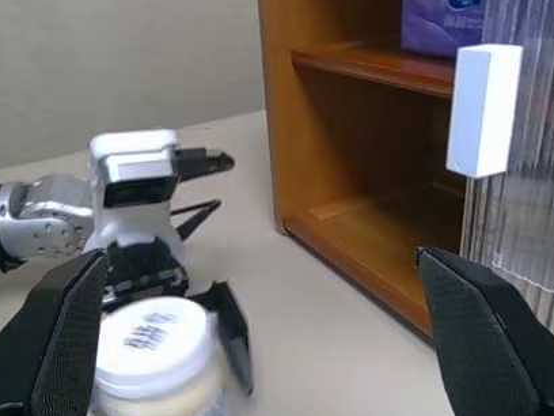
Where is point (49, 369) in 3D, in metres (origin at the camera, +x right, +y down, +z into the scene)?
(-0.031, 0.022, 0.070)

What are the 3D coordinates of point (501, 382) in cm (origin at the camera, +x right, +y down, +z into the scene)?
(3.2, 2.5, 7.9)

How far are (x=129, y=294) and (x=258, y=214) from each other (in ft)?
0.903

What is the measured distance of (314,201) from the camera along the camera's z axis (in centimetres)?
46.9

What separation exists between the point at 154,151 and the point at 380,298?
0.197 metres

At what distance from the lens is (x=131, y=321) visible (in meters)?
0.239

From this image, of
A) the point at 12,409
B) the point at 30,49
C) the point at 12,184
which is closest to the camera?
the point at 12,409

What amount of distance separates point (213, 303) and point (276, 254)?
0.166 meters

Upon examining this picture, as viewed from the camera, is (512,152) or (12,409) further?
(512,152)

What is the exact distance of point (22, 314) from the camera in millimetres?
78

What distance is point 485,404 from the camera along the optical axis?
0.275 feet

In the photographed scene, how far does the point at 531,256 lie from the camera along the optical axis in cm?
26.3

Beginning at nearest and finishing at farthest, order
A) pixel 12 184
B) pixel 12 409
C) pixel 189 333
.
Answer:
pixel 12 409 → pixel 189 333 → pixel 12 184

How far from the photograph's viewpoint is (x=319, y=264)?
0.459 metres

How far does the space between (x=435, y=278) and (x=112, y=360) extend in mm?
154

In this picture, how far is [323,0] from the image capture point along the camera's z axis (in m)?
0.404

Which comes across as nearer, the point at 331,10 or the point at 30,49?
the point at 331,10

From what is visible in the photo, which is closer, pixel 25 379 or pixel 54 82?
pixel 25 379

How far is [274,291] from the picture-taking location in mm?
424

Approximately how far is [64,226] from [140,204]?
0.097 meters

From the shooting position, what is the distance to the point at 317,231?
45.0 centimetres

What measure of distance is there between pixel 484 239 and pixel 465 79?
89mm

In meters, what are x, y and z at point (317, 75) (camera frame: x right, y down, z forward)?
(0.030, -0.103, 0.427)
